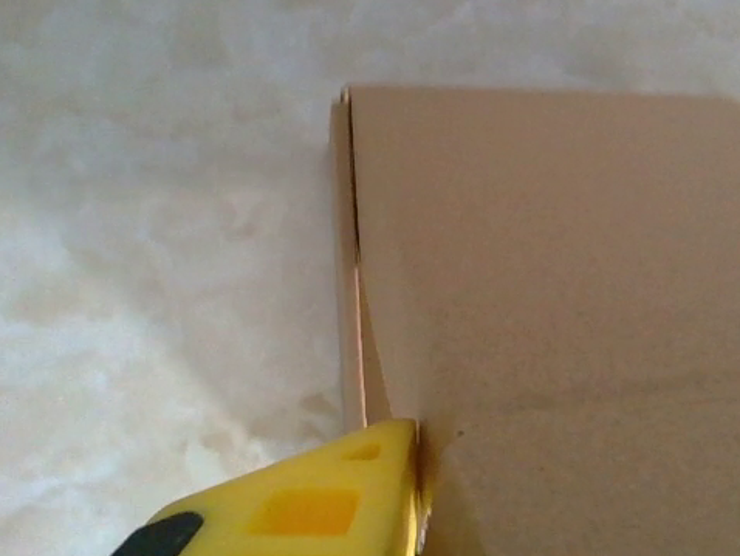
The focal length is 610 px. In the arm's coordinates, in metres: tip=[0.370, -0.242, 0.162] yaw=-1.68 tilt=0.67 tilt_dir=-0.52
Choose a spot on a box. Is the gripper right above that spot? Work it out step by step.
Box: at (661, 319)
Where the gripper would land: (345, 378)
Gap right in the image ≈ 0.029 m
Gap up in the image ≈ 0.020 m
Image right, in the arm's axes = (cos(yaw), sin(yaw)) = (cos(-1.68), sin(-1.68)) = (-0.109, -0.994)
Image up, in the arm's axes = (-sin(yaw), cos(yaw)) = (0.994, -0.109)
Move = gap right × image right + gap up × image up = 0.029 × (-0.109, -0.994) + 0.020 × (0.994, -0.109) = (0.017, -0.031) m
Goal = tip + move = (0.370, -0.242) + (0.017, -0.031) = (0.387, -0.273) m
Length of the move = √(0.017² + (-0.031)²) = 0.035 m
Lined up (within 0.02 m)? 0.035 ≥ 0.02, so no
